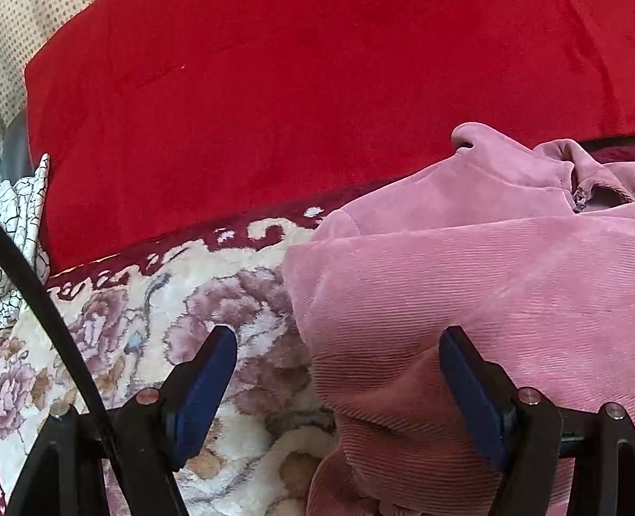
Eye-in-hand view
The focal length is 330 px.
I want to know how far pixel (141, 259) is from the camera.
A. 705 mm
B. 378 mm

B

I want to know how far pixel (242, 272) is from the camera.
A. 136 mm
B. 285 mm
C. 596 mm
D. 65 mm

B

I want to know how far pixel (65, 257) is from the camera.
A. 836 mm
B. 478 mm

B

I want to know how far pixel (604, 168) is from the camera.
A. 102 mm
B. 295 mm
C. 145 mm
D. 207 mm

D

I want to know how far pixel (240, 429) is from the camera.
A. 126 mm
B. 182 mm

B

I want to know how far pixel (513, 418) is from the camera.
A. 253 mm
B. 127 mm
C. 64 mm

C

